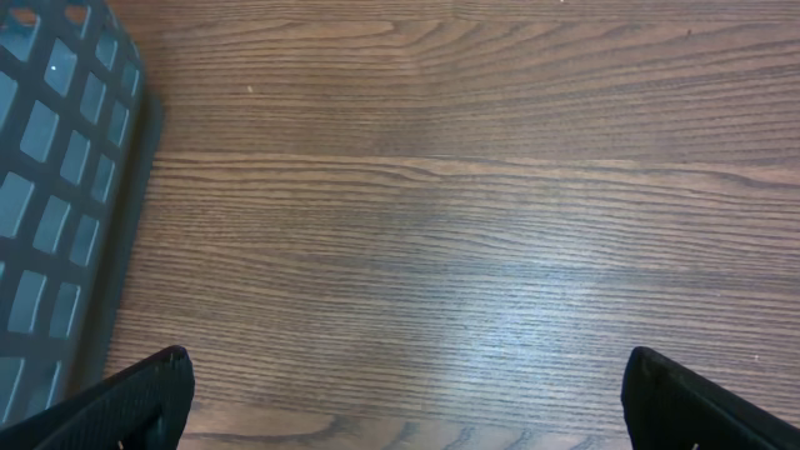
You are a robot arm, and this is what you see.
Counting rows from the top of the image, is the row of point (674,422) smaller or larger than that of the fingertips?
larger
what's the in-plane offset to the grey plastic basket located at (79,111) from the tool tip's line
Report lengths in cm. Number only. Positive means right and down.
[-16.2, -3.5]
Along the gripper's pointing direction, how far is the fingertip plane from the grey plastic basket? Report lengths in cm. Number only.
13.6
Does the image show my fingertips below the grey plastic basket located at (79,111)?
yes
